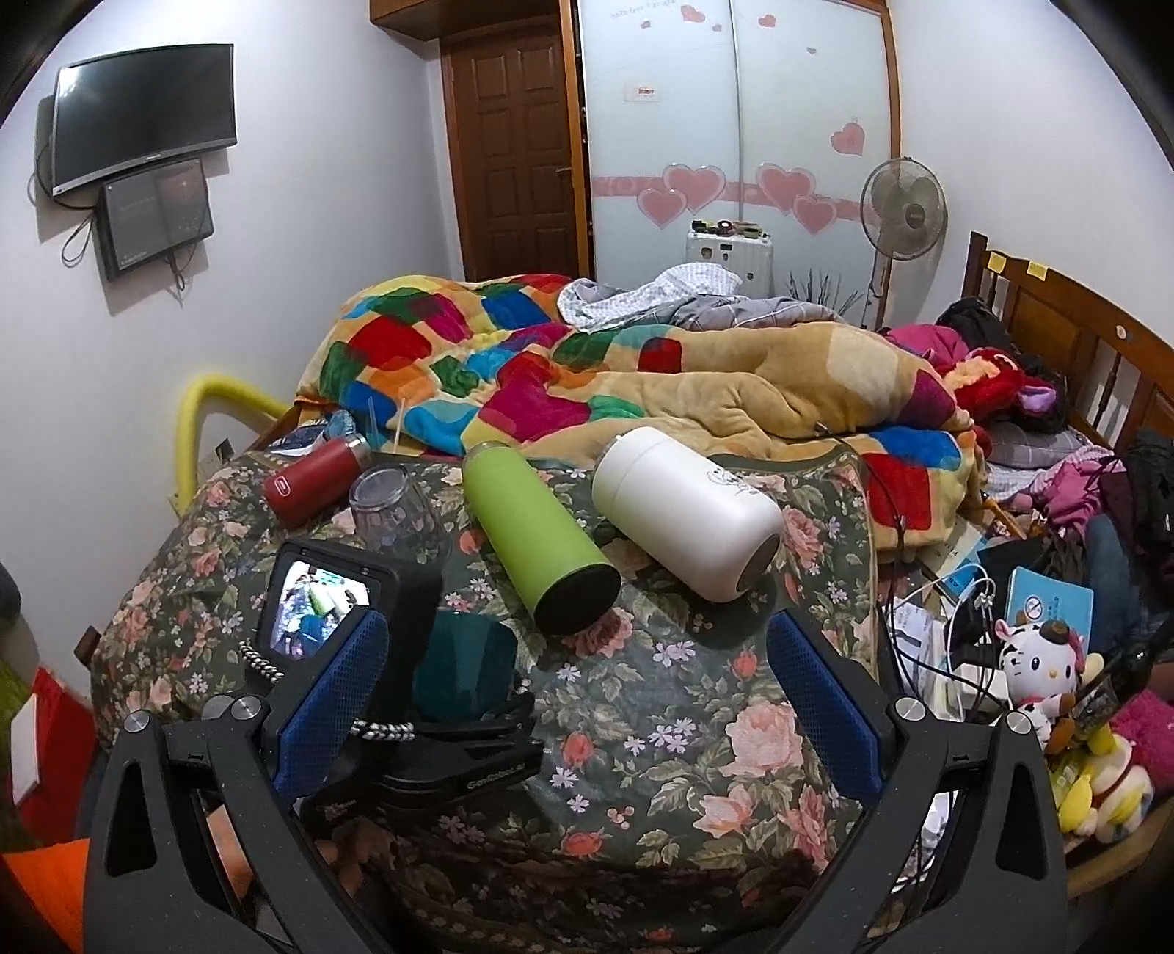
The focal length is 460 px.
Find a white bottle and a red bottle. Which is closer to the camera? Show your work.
White bottle: pixel (695, 518), depth ~ 28.7 cm
Red bottle: pixel (315, 481), depth ~ 41.5 cm
Comparison: 28.7 < 41.5
Closer: white bottle
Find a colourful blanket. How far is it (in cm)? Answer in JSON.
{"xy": [454, 365], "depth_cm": 87.4}
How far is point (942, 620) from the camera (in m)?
0.440
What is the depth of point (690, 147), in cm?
158.6
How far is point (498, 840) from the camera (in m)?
0.204
